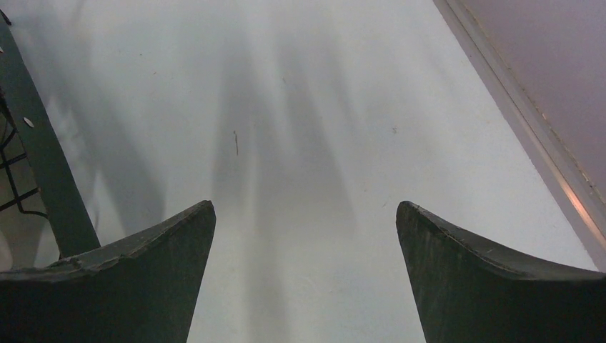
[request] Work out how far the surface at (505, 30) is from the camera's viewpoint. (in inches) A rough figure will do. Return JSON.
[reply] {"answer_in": 14}
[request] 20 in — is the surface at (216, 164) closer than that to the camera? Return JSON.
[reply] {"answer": true}
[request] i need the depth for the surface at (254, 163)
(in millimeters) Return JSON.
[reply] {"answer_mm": 257}
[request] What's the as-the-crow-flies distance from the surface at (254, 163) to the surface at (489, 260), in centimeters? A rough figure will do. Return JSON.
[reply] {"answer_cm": 20}
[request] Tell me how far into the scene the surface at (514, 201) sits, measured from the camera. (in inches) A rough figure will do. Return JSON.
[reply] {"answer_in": 10}
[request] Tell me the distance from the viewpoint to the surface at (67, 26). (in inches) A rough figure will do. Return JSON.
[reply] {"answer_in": 14}
